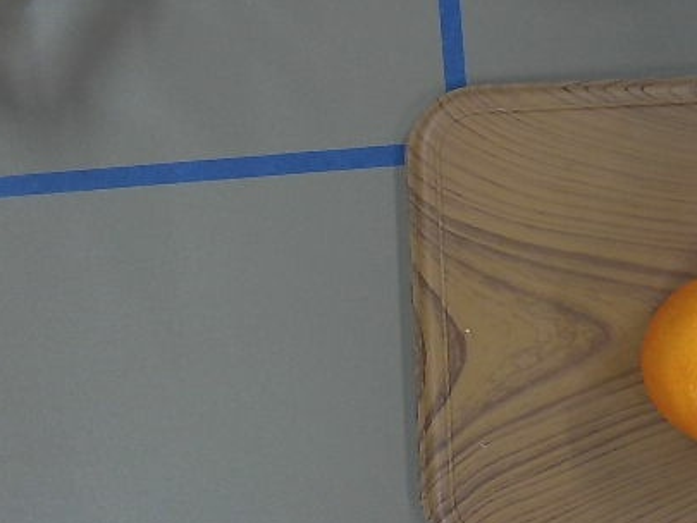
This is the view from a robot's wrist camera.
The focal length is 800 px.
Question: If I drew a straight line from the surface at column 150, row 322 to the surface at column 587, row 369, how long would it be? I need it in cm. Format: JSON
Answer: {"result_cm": 20.2}

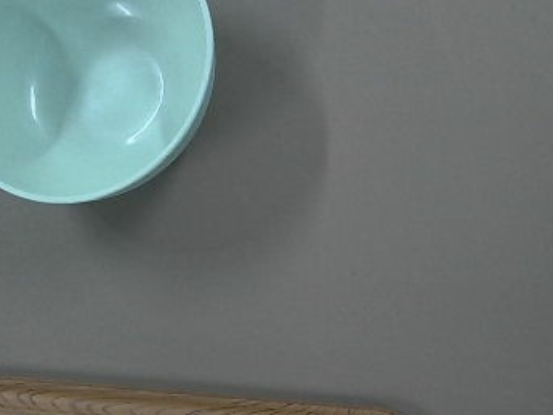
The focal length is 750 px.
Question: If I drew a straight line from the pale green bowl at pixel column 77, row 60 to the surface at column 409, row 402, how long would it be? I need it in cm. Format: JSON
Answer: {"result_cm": 24.0}

